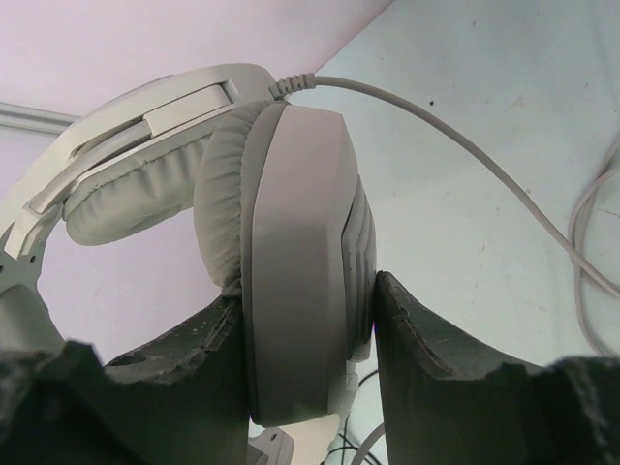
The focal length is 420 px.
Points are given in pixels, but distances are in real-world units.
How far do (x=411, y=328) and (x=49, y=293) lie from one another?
0.696m

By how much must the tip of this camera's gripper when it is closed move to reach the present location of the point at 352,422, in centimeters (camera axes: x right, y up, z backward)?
(4.5, -19.6, -31.6)

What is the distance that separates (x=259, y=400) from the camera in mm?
102

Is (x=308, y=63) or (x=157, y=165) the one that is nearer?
(x=157, y=165)

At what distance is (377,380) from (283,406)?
361 mm

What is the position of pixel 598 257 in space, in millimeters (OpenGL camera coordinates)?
(189, -16, -267)

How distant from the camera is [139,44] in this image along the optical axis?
1.690 ft

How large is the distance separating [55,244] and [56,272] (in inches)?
1.74

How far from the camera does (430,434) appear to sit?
7.2 cm

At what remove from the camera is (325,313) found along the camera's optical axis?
0.315 feet

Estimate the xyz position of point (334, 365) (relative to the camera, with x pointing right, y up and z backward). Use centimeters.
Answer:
(0.6, -3.2, -10.1)

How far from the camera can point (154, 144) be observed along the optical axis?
155mm

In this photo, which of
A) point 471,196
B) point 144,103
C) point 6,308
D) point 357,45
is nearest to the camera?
point 144,103

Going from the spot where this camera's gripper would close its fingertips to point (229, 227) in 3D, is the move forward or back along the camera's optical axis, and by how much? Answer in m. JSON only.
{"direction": "back", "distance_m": 0.041}

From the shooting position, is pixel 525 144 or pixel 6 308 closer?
pixel 6 308

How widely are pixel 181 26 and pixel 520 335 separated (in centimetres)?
47.8

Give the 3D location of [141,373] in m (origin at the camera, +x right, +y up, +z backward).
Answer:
(-0.027, -0.023, -0.067)

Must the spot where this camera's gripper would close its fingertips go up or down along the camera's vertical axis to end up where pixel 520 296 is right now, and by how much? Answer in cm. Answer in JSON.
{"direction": "down", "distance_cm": 3.1}

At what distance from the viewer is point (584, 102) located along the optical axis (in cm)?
28.0

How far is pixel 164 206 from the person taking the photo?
0.166 metres

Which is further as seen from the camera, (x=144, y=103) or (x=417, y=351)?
(x=144, y=103)

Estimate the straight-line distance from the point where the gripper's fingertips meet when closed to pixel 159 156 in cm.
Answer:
7.5

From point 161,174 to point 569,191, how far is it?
0.269 m

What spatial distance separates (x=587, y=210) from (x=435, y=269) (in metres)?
0.137

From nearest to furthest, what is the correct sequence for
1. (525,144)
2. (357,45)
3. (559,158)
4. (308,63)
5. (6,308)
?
(6,308)
(559,158)
(525,144)
(357,45)
(308,63)

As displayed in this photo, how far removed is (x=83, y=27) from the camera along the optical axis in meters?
0.481

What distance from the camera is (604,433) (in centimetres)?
3.2
